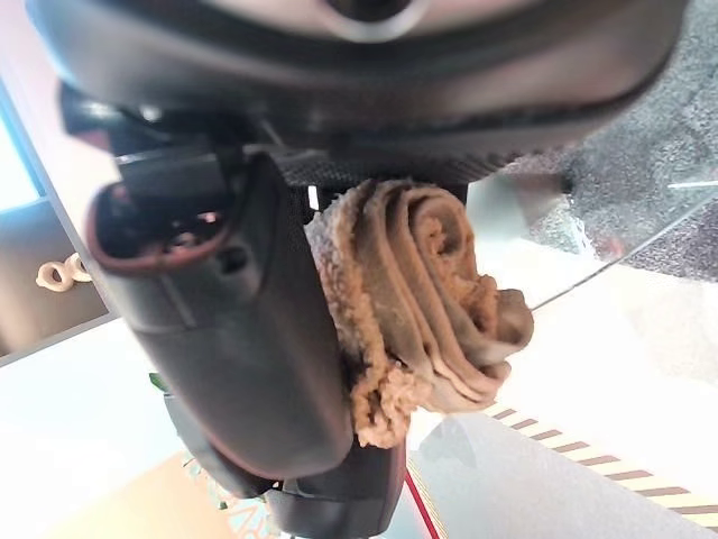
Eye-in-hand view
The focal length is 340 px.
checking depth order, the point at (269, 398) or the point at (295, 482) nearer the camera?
The point at (269, 398).
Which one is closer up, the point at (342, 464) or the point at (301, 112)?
The point at (301, 112).
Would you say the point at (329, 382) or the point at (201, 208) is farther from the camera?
The point at (329, 382).
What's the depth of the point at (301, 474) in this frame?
Approximately 3.8 inches.
